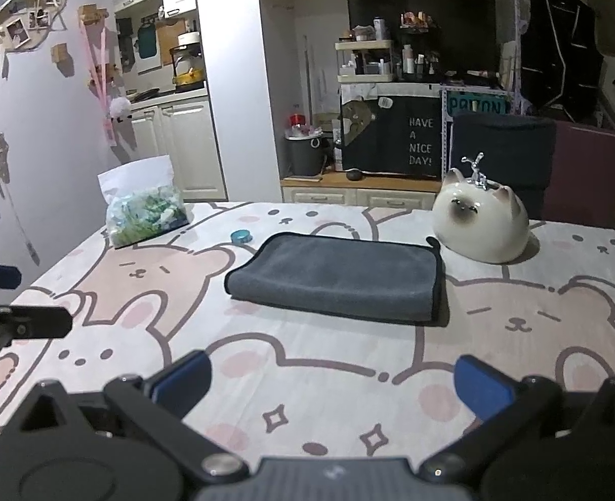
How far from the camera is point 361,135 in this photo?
2.245 m

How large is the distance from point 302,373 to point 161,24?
3.199 m

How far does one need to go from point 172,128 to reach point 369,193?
1.490 m

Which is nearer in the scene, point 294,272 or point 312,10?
point 294,272

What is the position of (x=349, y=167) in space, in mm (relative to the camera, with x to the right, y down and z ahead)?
(263, -538, 2382)

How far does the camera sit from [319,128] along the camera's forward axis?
2422 mm

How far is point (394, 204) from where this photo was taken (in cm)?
227.5

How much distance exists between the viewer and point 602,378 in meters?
0.319

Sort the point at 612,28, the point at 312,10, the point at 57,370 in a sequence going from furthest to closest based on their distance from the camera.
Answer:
the point at 312,10
the point at 612,28
the point at 57,370

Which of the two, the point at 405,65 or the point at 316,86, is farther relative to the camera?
the point at 316,86

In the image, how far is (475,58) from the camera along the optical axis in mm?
2025

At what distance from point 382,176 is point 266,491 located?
7.788 feet

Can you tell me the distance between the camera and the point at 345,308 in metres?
0.481

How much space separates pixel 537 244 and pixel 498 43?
2.047m

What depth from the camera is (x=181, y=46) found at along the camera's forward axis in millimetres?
2252

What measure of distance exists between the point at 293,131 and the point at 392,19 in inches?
38.32

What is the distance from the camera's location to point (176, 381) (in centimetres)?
10.1

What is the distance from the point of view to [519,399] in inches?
2.81

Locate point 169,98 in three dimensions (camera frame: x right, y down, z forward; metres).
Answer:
(-0.995, -1.092, 2.422)

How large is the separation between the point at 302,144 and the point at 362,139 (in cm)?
38.6

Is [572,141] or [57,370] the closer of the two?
[57,370]

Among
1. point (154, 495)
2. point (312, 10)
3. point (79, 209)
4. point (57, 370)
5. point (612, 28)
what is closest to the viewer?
point (154, 495)

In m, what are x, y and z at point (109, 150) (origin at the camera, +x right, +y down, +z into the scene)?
(-0.713, -0.361, 1.185)
